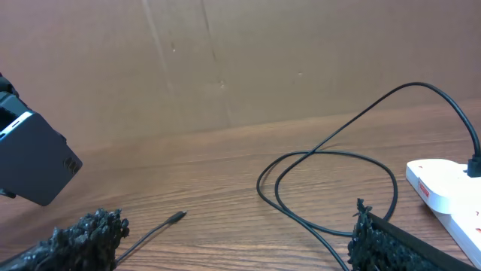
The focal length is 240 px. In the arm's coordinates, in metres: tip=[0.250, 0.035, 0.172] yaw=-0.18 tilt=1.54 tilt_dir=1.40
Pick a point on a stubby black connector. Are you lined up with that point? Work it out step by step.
Stubby black connector: pixel (475, 162)
Spot straight below the gripper: below the image
Offset right in the image ≈ 0.240 m
Offset up in the image ≈ 0.159 m
Image right, in the arm's axes = (cos(yaw), sin(yaw)) = (cos(-0.18), sin(-0.18)) = (0.984, -0.179)
Image up, in the arm's axes = (-sin(yaw), cos(yaw)) = (0.179, 0.984)
Move = offset right * image right + offset up * image up = 0.240 * (0.984, -0.179) + 0.159 * (0.179, 0.984) = (0.265, 0.113) m
Target = tip + move = (0.250, 0.035) + (0.265, 0.113) = (0.515, 0.148) m
Length of the move = sqrt(0.265^2 + 0.113^2) = 0.288 m
Lined up (within 0.02 m)? 0.288 >= 0.02, so no
